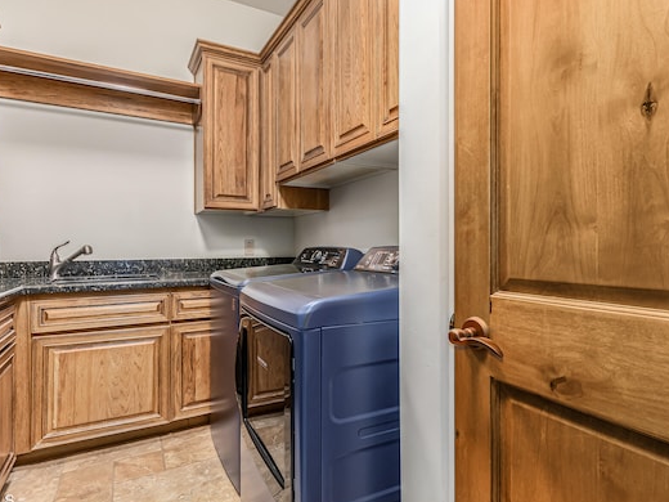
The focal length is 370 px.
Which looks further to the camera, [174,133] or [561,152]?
[174,133]

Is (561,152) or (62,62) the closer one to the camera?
(561,152)

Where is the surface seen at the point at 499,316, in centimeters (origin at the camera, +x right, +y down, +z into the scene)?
(33, 13, 74)

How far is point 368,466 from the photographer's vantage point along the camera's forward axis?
114cm

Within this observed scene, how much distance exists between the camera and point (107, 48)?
2.57m

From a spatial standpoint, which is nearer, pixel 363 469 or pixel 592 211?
pixel 592 211

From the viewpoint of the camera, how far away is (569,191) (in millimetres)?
626

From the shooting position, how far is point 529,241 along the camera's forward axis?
2.27 feet

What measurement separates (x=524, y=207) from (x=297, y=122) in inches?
67.5

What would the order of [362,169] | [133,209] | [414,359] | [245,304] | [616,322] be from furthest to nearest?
[133,209]
[362,169]
[245,304]
[414,359]
[616,322]

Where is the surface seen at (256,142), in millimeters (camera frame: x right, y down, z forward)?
(-552, -771, 2638)

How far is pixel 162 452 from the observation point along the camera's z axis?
7.04ft

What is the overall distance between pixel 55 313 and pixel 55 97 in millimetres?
1428

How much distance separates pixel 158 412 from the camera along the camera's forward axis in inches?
89.3

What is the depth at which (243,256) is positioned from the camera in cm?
307

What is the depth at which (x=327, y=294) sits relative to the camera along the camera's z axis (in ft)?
3.88

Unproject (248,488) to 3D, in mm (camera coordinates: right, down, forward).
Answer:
(-332, 923, 1446)

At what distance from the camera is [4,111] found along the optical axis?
231 centimetres

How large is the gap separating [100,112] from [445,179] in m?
2.62

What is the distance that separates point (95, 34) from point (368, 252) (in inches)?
94.8

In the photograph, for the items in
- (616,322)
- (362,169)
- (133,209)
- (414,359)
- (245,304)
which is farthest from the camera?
(133,209)

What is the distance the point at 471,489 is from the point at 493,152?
28.2 inches

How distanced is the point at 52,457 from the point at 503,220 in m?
2.63
